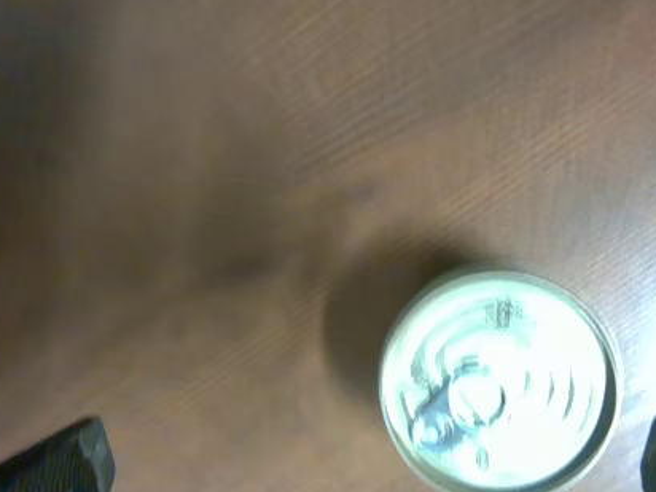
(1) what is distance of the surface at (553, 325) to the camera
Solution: That's 15.6 centimetres.
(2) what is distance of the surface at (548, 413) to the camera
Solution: That's 15.9 centimetres.
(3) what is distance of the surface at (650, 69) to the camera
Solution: That's 17.7 centimetres.
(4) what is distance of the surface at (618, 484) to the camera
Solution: That's 18.4 centimetres.
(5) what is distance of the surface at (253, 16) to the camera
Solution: That's 20.4 centimetres.
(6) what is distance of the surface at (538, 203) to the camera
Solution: That's 18.6 centimetres.
